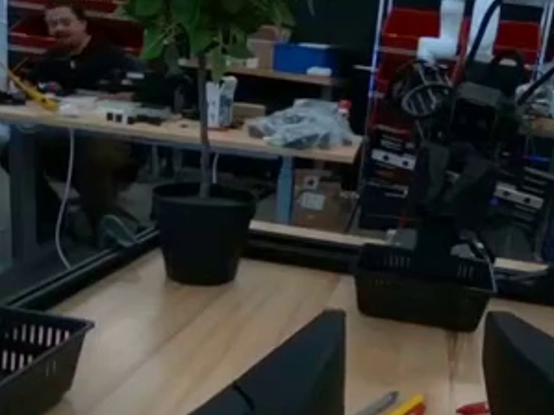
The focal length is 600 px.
| more remote of the surface at x=312, y=380 and the surface at x=467, y=4 | The surface at x=467, y=4. |
| distance camera to the surface at x=321, y=49 | 3165 mm. |
| viewer distance to the surface at x=93, y=67 | 3177 mm. |
| camera-to-surface at x=527, y=202 distance | 546 mm. |
| Euclidean distance the surface at x=467, y=4 to the surface at x=162, y=382 | 1630 mm. |
| camera-nearest of the surface at x=162, y=382 and the surface at x=417, y=310 | The surface at x=162, y=382. |
| the surface at x=417, y=310 → the surface at x=527, y=202 length | 164 mm. |
